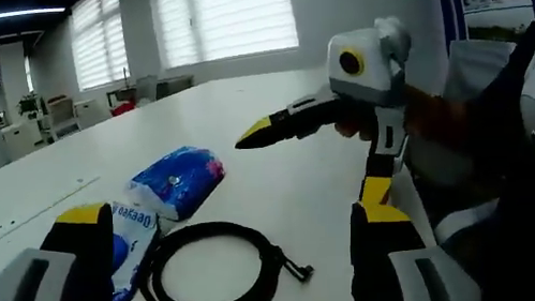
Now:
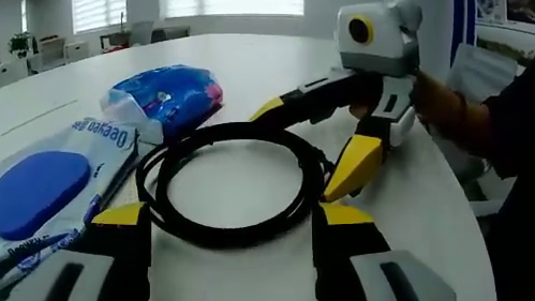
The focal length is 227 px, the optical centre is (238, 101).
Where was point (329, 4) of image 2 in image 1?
[320, 32]
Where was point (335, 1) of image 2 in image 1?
[325, 28]
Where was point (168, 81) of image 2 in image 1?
[176, 166]
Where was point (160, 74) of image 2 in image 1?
[168, 162]
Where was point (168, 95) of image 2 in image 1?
[177, 178]
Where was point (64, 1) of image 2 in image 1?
[67, 59]
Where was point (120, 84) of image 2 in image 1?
[137, 176]
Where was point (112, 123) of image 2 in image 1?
[137, 209]
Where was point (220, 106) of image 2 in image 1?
[222, 176]
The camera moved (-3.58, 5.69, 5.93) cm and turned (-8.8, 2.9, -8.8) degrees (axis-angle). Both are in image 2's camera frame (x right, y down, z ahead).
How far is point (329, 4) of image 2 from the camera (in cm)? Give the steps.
Match in image 1: (320, 32)
Lens distortion: too large to triangulate
Depth by eye ≈ 179.8 cm
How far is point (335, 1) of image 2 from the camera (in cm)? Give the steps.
Match in image 1: (325, 28)
Lens distortion: too large to triangulate
Depth by eye ≈ 176.8 cm
